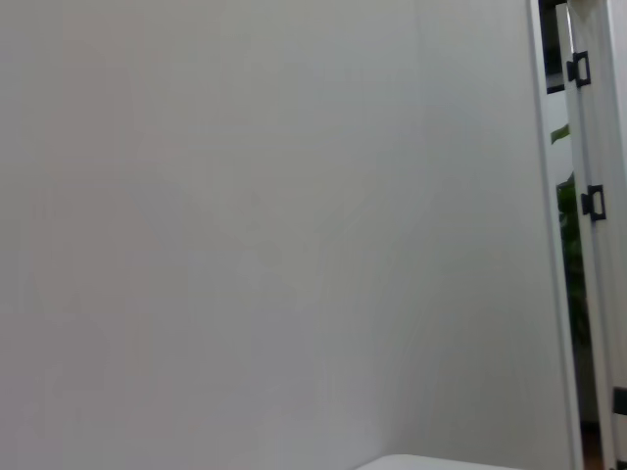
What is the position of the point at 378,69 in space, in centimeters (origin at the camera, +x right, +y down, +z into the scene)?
(9.9, -23.3, 82.8)

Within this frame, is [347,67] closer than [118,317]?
No

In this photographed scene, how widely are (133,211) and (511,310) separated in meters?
0.85

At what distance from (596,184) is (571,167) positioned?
0.15 m

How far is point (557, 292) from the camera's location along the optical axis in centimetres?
136.3

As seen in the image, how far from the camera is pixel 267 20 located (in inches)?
25.71

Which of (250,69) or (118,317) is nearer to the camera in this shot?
(118,317)

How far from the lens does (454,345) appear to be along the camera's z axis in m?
0.96

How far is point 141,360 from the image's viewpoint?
51.2cm

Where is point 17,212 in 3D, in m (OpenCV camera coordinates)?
(-0.210, -0.018, 0.436)

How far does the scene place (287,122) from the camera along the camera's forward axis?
67.3cm

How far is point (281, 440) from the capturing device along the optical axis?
0.64m

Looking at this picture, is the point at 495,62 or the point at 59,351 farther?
the point at 495,62

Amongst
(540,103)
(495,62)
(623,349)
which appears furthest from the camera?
(623,349)

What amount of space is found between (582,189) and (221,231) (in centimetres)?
220.7

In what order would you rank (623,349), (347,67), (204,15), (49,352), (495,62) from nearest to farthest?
(49,352) → (204,15) → (347,67) → (495,62) → (623,349)

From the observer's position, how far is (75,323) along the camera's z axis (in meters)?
0.47

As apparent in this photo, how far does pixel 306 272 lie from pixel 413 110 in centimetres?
35.2

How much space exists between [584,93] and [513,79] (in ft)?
4.66

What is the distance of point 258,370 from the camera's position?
0.62 m

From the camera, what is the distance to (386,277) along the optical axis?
0.82 m

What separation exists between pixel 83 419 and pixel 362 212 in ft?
1.43

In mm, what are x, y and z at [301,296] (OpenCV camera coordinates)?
(-7, 67, 678)
